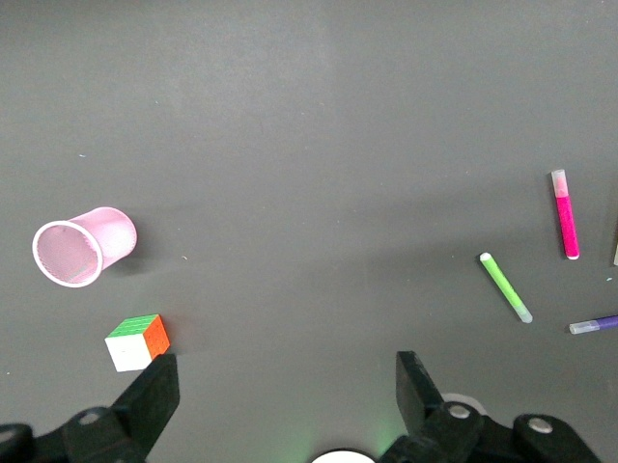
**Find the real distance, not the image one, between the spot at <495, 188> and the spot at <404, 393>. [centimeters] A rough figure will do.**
about 45 centimeters

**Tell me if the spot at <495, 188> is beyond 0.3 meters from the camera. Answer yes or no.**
yes

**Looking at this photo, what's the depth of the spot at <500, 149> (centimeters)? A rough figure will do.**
about 50 centimeters

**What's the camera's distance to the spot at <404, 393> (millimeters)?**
about 140 millimeters

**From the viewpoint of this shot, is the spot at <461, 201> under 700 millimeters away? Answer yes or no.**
yes

